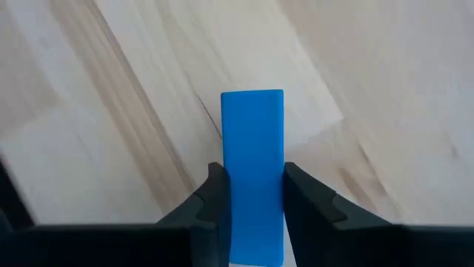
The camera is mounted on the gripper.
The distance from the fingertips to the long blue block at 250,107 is 35 millimetres.
